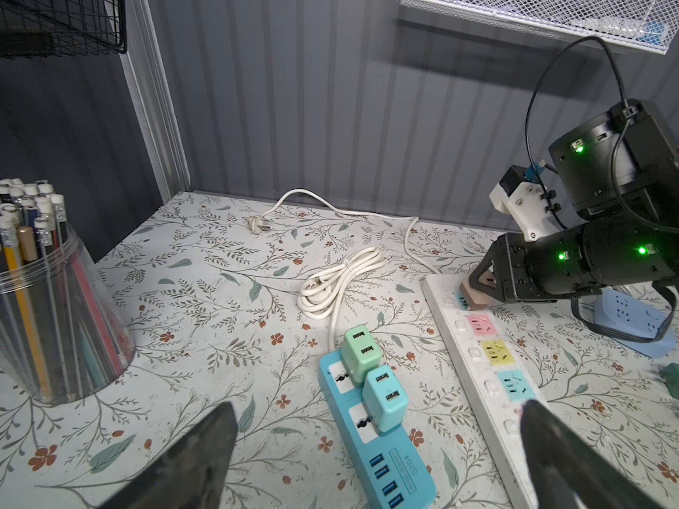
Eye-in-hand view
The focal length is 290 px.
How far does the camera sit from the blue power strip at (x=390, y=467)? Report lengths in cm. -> approx. 25.0 centimetres
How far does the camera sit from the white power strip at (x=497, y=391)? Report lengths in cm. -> approx. 32.0 centimetres
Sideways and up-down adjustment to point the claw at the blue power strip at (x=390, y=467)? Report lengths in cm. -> 1.3 centimetres right / 18.0 centimetres down
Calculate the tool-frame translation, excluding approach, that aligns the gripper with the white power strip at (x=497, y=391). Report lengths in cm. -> 13.7 centimetres right / 18.4 centimetres down
